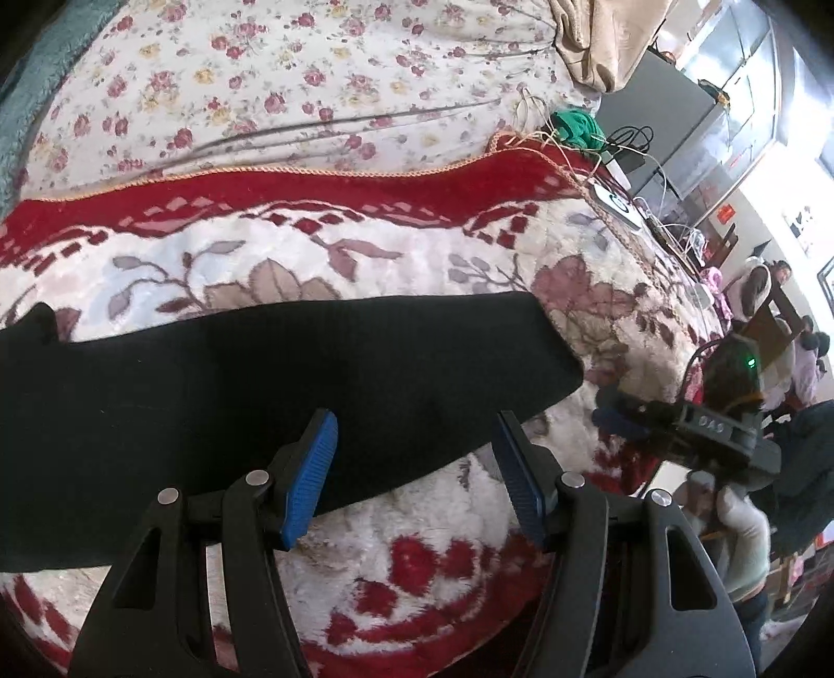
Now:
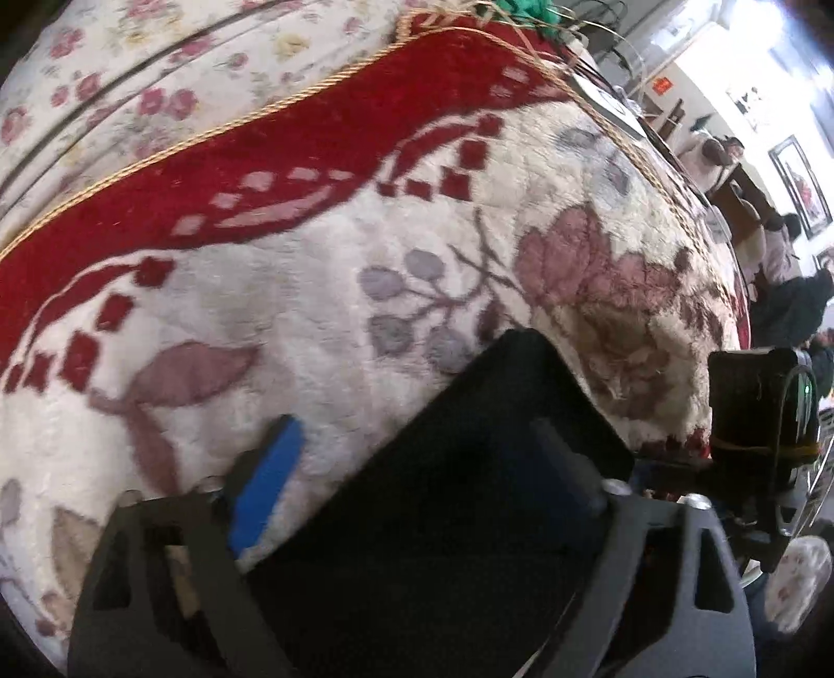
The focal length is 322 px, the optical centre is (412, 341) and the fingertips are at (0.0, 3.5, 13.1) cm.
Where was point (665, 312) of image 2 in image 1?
[625, 318]
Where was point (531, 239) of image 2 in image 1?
[543, 272]
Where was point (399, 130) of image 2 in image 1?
[480, 204]
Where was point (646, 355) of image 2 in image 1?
[611, 345]
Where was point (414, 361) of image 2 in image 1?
[466, 287]
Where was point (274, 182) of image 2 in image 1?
[411, 209]
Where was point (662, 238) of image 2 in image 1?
[627, 276]
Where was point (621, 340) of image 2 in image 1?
[594, 333]
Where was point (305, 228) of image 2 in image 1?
[426, 230]
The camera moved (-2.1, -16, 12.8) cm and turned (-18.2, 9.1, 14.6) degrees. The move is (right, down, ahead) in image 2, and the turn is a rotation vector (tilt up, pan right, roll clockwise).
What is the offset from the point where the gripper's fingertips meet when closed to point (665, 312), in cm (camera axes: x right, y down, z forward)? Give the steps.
Match in image 1: (625, 318)
Lens distortion: too large to triangulate
Depth ≈ 18.8 cm
Right of the camera ≈ 19.2 cm
Down from the camera ≈ -2.2 cm
Offset = (right, down, depth) - fingertips = (19.2, -2.2, 18.8) - (0.0, 3.5, 13.1) = (19.2, -5.7, 5.7) cm
Between the fingers? no
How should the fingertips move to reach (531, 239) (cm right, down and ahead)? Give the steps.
Match in image 1: (543, 272)
Lens distortion: small
Corrected for the turn = (543, 272) rotated by (18.2, -9.1, -14.6) degrees = (464, 131)
Disparity in y = 131 - 239 = -108 px
Pixels from centre = 131 - 341 = -210 px
Depth = (focal length * move down - pixels from centre * move ahead) / disparity = (322 * (-16) - (-210) * 12.8) / (-108) = (-5152 - (-2688)) / (-108) = -2464 / (-108) = 22.8 cm
Right of the camera ≈ 9.2 cm
Down from the camera ≈ -7.9 cm
Offset = (right, down, depth) - fingertips = (9.2, -7.9, 22.8) - (0.0, 3.5, 13.1) = (9.2, -11.4, 9.7) cm
Between the fingers? no
